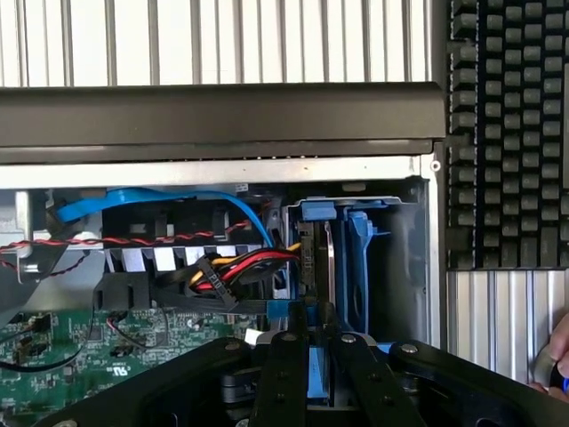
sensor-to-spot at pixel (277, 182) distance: 164 mm
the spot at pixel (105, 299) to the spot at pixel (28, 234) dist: 85 mm
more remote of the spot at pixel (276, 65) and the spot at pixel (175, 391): The spot at pixel (276, 65)
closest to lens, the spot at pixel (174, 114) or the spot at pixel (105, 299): The spot at pixel (174, 114)
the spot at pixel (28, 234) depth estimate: 164 mm
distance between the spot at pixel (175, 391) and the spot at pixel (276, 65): 314 mm
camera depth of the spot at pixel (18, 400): 309 mm
